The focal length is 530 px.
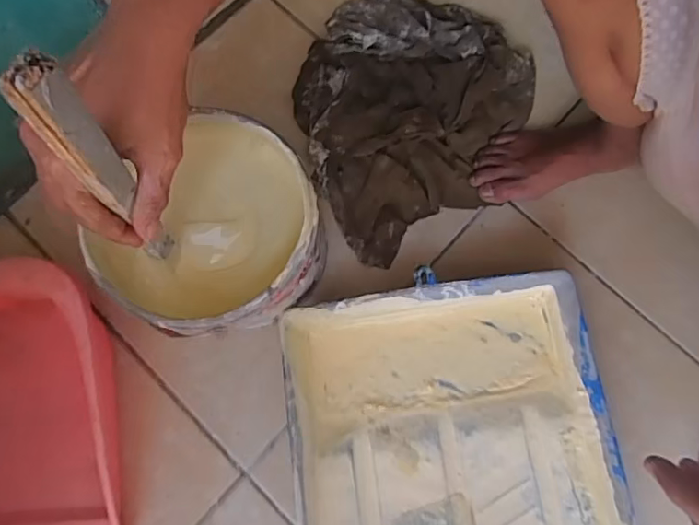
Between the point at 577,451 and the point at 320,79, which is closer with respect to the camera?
the point at 577,451

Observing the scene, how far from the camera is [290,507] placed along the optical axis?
22.45 inches

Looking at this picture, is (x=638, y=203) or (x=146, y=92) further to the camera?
(x=638, y=203)

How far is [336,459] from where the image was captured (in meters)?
0.544

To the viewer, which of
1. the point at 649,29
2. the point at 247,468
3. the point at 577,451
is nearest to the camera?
the point at 649,29

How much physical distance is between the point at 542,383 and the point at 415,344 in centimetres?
13.5

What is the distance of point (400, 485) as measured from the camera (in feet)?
1.761

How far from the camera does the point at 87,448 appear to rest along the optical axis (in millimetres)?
590

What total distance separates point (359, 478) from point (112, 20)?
0.449 metres

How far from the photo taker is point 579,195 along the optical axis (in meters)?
0.589

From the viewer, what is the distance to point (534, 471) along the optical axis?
531 mm

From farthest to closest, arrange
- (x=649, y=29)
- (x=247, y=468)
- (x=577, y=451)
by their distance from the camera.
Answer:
(x=247, y=468) → (x=577, y=451) → (x=649, y=29)

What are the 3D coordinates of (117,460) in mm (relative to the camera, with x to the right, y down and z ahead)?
(-229, 192, 587)

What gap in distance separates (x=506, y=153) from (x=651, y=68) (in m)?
0.317

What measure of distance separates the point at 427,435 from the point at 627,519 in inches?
7.27

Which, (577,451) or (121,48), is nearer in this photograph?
(121,48)

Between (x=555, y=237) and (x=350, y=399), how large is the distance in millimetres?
286

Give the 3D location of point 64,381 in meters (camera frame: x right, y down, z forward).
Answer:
(-0.295, 0.119, 0.607)

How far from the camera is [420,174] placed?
23.38 inches

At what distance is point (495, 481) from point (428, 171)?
0.316 meters

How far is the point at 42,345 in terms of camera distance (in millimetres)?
609

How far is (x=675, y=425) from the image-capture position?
21.91 inches

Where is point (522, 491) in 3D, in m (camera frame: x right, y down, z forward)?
(0.166, 0.211, 0.528)
